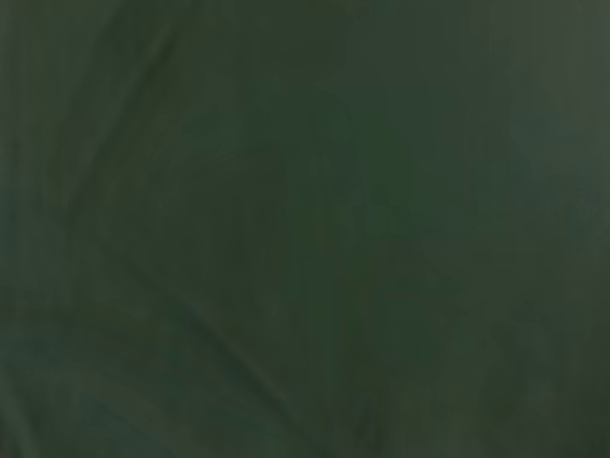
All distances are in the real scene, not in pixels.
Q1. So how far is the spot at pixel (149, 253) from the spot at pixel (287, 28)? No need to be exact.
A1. ~7 centimeters

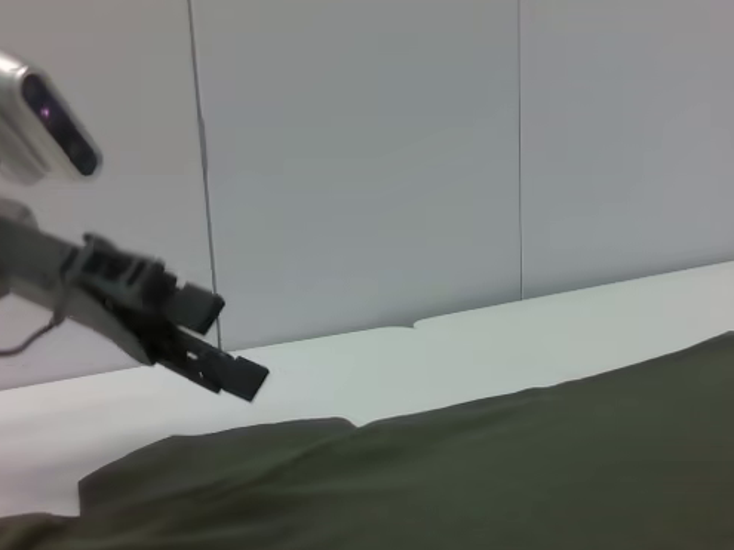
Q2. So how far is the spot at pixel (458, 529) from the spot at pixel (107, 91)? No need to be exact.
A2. ~55 centimeters

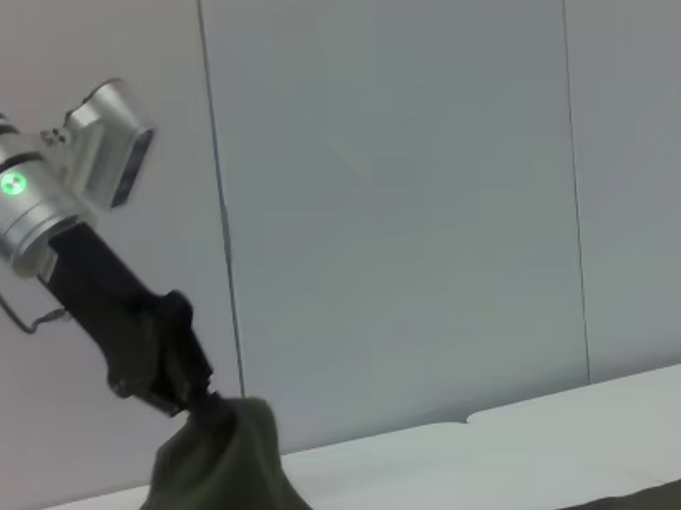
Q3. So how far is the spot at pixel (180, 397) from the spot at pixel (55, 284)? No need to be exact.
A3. ~10 centimeters

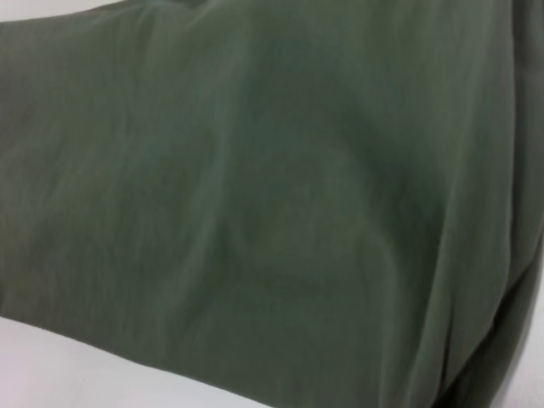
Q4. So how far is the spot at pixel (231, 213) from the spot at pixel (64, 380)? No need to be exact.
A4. ~15 centimeters

